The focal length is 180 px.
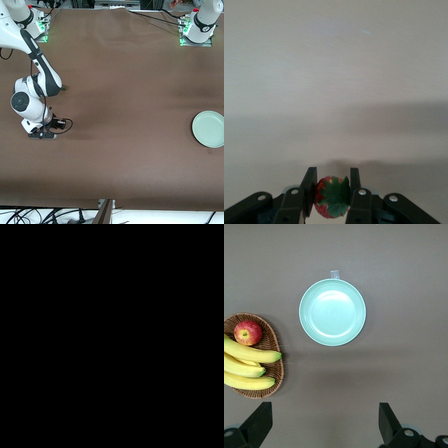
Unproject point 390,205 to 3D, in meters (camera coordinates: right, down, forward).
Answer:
(0.031, 0.054, 0.101)

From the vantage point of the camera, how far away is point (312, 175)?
14.4 centimetres

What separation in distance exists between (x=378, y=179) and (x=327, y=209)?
6.8 centimetres

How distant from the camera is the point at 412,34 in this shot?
0.159 meters

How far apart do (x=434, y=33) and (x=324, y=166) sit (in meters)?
0.165

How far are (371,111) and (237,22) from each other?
165 millimetres

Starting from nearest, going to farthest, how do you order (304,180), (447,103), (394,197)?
(394,197) → (304,180) → (447,103)

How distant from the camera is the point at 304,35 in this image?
17.9 centimetres

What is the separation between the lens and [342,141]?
0.183 m

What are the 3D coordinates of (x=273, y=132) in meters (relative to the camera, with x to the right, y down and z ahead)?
(-0.067, 0.022, 0.197)

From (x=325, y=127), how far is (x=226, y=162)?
12.6 centimetres

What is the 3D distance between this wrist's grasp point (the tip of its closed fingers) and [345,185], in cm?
2.5

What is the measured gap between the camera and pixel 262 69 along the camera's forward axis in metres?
0.192

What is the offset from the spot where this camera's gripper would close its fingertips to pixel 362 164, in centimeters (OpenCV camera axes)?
(2.8, -0.7, 1.7)

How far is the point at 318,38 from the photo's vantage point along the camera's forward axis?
0.177 m

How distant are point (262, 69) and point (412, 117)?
0.520 ft

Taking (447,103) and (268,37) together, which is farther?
(268,37)

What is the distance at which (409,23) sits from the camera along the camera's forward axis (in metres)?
0.159

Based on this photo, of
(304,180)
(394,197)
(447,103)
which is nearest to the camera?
(394,197)

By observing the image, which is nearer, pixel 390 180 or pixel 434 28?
pixel 434 28

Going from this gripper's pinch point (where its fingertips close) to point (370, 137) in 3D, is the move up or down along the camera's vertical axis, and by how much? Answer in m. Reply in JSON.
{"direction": "up", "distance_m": 0.035}

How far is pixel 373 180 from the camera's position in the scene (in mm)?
181

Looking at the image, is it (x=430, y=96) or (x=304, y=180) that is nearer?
(x=304, y=180)

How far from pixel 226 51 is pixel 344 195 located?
18.8 cm

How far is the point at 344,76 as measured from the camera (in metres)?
0.175

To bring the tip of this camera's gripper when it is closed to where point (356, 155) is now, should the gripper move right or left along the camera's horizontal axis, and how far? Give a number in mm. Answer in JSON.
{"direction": "right", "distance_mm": 22}

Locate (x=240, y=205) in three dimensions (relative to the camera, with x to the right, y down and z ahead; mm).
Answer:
(-55, 54, 106)
